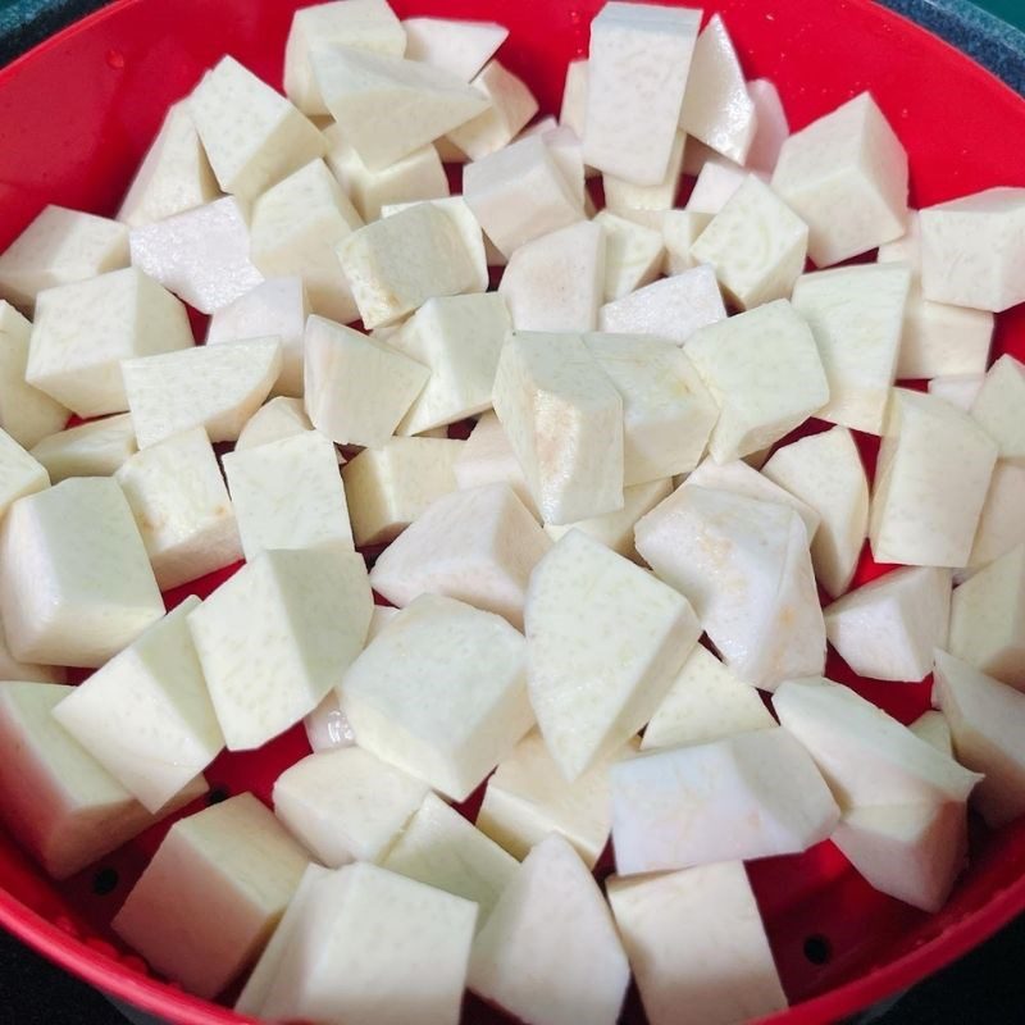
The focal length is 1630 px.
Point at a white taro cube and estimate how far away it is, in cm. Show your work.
Pixel: (598, 648)
Edge pixels: (578, 777), (606, 549)
Size in pixels = sqrt((606 - 578)^2 + (777 - 549)^2) = 230 px
Actual size ≈ 3.8 cm
Distance = focal length * actual size / size in pixels = 1630 * 3.8 / 230 = 26.9 cm
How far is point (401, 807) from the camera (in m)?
0.27
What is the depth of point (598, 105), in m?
0.33
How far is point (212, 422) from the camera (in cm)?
31.0
